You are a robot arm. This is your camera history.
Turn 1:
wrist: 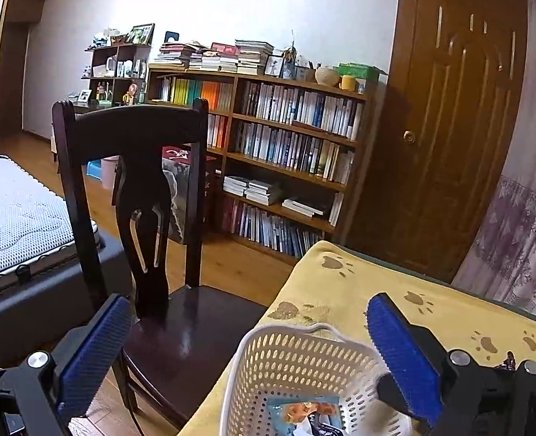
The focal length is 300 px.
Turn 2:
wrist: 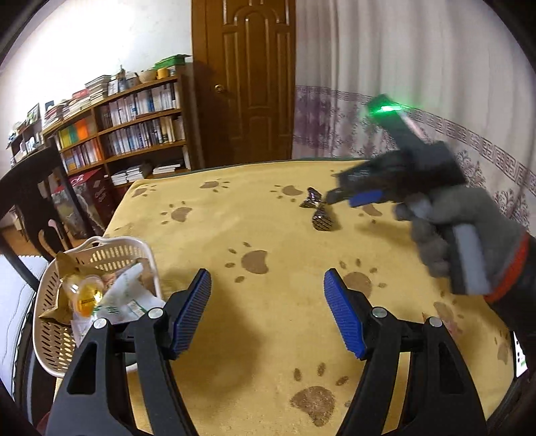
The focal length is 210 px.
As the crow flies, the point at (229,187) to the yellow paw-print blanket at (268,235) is 0.17 m.
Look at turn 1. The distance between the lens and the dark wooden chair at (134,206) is 0.60 m.
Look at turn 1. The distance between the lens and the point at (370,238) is 1.84 m.
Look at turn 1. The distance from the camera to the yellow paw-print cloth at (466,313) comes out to 0.45 m.
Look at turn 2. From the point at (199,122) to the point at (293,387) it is 1.77 m.
